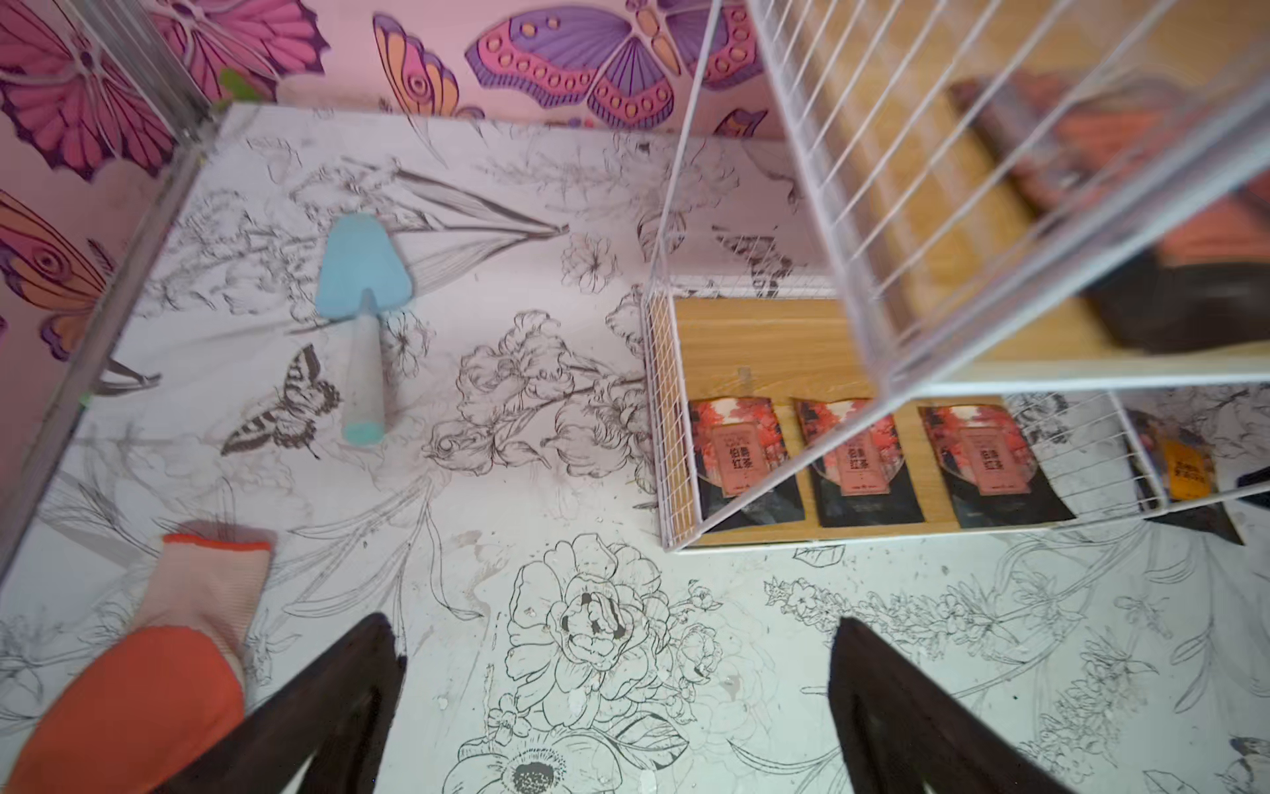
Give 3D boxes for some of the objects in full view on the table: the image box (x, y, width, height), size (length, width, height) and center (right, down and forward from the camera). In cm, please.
- light blue spatula: [316, 214, 97, 231]; [20.0, 6.9, 3.9]; [-20.3, -5.9, 33.4] cm

